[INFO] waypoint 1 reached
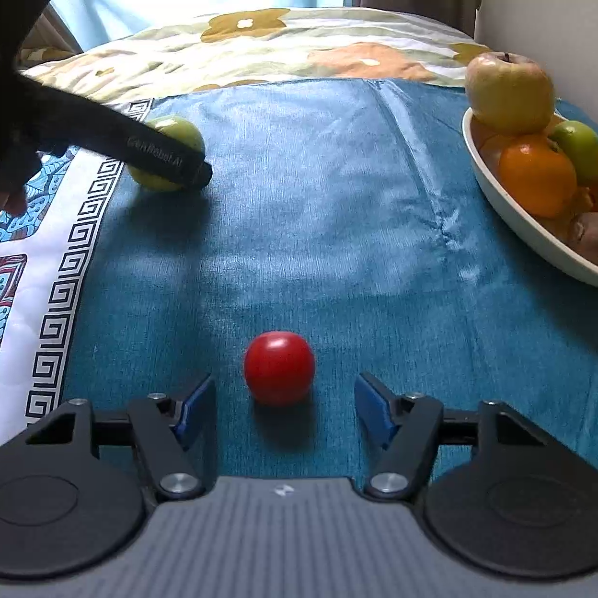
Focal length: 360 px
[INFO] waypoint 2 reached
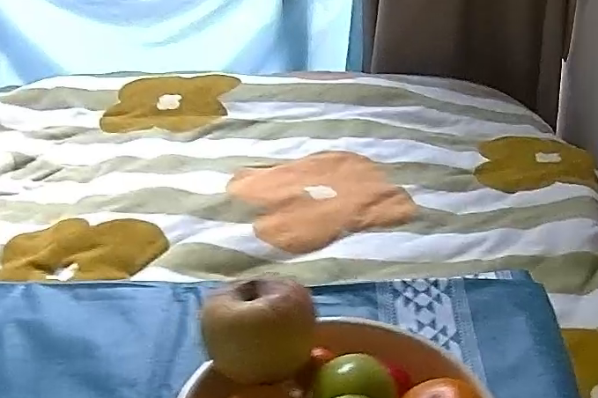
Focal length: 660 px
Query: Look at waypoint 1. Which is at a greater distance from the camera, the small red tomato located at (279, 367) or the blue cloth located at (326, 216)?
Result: the blue cloth
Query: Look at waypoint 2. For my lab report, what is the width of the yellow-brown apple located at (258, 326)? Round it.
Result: 3 in
